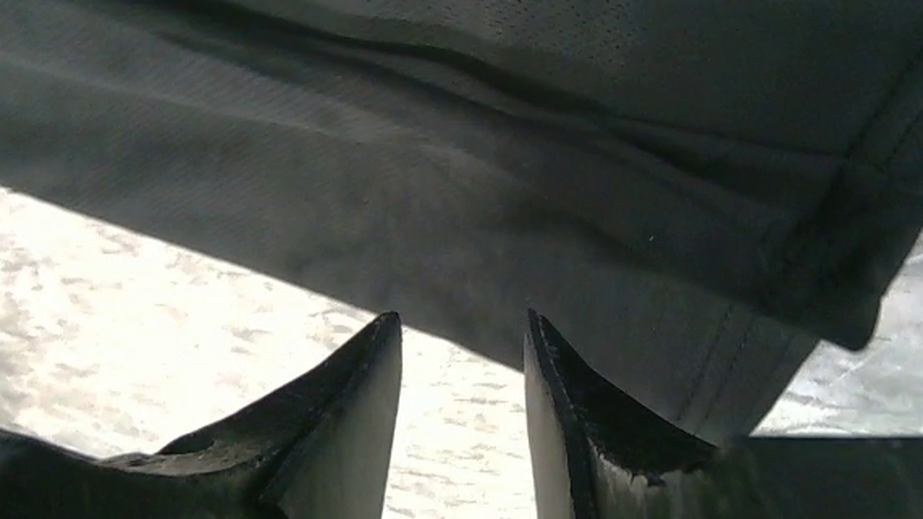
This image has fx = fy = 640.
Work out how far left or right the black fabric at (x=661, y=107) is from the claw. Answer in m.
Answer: Should be 0.043 metres right.
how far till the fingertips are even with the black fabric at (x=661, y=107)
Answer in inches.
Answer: About 1.1 inches.
